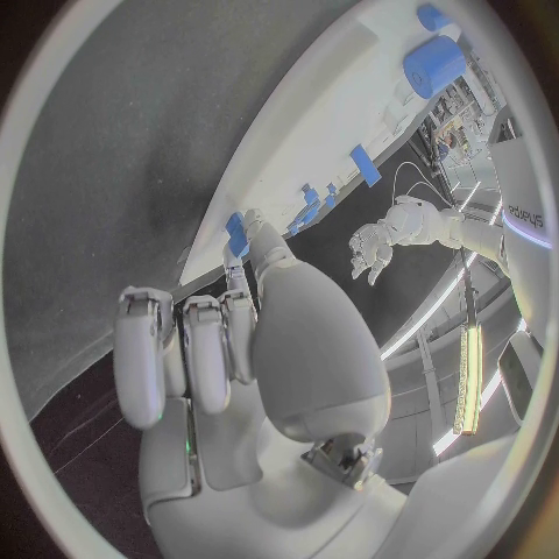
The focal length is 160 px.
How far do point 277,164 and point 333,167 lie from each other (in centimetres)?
9.8

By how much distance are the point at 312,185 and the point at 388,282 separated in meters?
1.242

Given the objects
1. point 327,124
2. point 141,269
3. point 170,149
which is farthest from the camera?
point 141,269

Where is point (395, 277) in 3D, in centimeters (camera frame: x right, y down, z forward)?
(95.9, -1.1, 102.9)

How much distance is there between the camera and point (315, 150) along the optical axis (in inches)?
3.57

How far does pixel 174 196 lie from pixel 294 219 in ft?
0.820

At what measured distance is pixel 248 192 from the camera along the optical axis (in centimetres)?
9.0

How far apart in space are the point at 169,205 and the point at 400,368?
321.9 cm

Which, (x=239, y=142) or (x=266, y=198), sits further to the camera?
(x=266, y=198)

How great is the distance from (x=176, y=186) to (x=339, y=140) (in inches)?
4.53

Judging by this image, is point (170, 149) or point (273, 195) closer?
point (170, 149)

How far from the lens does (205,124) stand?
52 millimetres

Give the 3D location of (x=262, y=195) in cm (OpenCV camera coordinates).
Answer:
(-0.8, -4.7, 10.3)

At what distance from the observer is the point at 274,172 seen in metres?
0.087

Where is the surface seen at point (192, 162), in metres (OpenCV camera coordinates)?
(-0.040, -0.046, 0.064)

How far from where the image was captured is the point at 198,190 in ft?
0.269

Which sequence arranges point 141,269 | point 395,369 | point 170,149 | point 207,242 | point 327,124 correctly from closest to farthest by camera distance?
point 170,149 → point 327,124 → point 141,269 → point 207,242 → point 395,369

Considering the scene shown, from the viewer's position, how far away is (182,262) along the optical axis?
0.443 feet

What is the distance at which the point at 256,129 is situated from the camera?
0.068 m

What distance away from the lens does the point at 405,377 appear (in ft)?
6.210

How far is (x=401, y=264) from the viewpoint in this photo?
1.002 meters

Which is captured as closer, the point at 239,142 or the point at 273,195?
the point at 239,142

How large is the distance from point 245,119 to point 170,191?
0.048 metres
